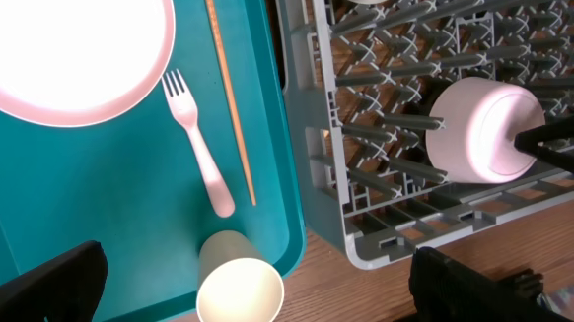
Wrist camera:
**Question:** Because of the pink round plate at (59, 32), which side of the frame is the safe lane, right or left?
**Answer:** right

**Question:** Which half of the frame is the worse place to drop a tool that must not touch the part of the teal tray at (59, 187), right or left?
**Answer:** left

